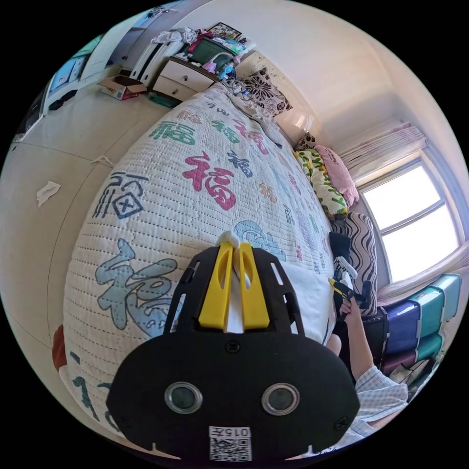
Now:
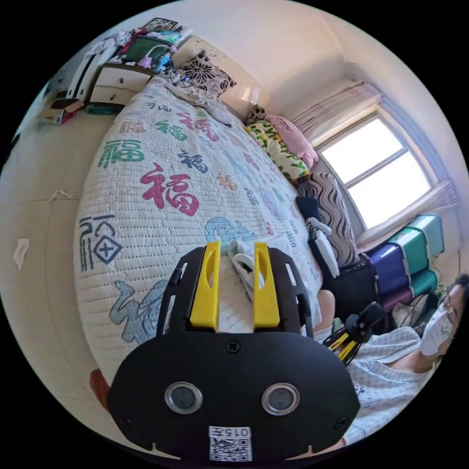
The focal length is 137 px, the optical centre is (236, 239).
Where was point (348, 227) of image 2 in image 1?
[374, 276]
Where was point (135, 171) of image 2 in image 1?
[182, 151]
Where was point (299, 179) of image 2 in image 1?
[336, 215]
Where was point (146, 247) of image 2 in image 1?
[167, 220]
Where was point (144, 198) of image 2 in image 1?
[183, 176]
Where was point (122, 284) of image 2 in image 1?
[126, 244]
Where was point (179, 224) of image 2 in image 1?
[210, 212]
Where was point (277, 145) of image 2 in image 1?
[322, 177]
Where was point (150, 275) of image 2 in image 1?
[160, 249]
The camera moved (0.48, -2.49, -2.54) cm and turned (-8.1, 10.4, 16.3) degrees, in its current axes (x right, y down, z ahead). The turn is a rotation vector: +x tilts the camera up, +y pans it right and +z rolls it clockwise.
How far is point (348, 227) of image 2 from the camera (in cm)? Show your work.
Same point in image 1: (374, 276)
Lens distortion: too large to triangulate
Depth ≈ 104.6 cm
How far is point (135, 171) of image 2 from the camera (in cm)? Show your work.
Same point in image 1: (182, 151)
Lens distortion: too large to triangulate
Depth ≈ 17.7 cm
